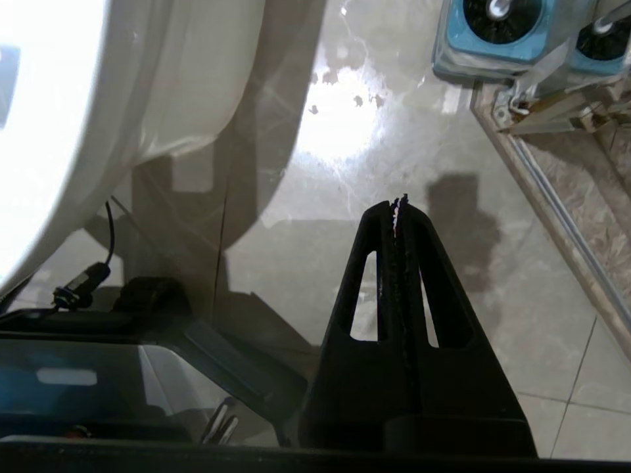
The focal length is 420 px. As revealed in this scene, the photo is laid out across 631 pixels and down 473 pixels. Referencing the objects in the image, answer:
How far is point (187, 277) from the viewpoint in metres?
0.701

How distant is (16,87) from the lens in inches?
9.56

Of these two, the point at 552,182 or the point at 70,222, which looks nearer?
the point at 70,222

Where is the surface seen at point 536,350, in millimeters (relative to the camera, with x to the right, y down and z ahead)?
(343, 178, 628)

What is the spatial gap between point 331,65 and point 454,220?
28.4 cm

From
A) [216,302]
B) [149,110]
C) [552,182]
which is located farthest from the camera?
[216,302]

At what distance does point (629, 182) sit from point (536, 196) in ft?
0.430

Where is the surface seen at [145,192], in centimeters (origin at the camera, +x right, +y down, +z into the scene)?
(-26.6, -6.9, 68.0)

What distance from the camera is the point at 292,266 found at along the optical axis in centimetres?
66.8

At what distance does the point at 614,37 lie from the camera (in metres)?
0.294

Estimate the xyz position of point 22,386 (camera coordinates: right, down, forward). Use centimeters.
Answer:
(-32.0, 16.4, 48.0)

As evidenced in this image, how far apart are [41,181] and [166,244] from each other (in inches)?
17.86

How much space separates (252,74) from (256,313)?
0.368 meters

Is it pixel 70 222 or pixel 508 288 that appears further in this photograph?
pixel 508 288

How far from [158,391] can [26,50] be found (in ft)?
1.130

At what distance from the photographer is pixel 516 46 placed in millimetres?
400

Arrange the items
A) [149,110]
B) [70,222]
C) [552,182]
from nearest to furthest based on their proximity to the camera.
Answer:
[70,222] → [149,110] → [552,182]

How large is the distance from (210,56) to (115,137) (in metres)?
0.236

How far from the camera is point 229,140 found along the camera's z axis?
638 mm

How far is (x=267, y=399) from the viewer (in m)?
0.495

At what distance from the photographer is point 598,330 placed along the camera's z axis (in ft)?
1.988

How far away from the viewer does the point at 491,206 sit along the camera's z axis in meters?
0.596
